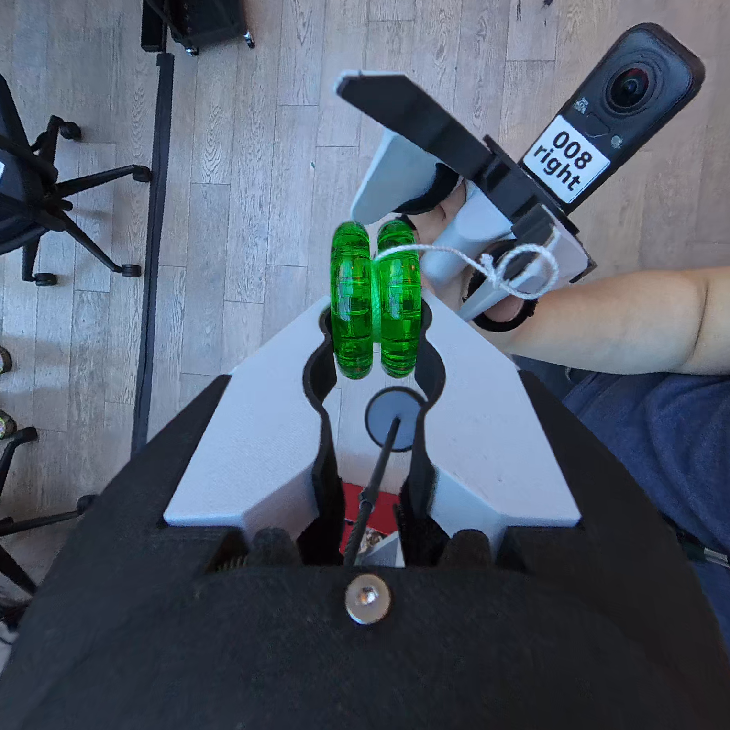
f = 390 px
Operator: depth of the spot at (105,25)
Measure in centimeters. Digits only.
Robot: 146
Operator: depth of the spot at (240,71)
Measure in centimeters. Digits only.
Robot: 139
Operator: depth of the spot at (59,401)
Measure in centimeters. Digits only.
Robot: 170
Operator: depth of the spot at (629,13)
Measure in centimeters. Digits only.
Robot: 115
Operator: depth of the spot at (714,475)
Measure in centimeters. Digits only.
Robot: 28
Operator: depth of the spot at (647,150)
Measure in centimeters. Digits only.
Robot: 120
